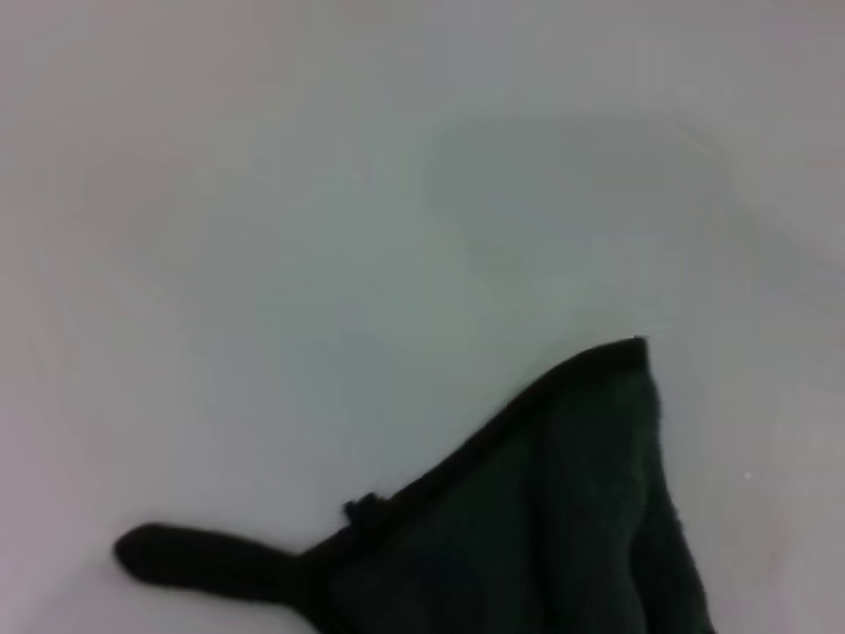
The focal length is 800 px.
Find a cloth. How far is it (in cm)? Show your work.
Position in the image: (544, 528)
Edges: (214, 594), (665, 487)
Apparent size = √((665 − 214)² + (594 − 487)²) = 464 px
Actual size ≈ 12.1 cm
Distance = focal length × actual size / apparent size = 800 × 12.1 / 464 = 20.9 cm
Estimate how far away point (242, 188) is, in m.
0.259
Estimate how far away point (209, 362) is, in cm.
23.1
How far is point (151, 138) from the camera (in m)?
0.266
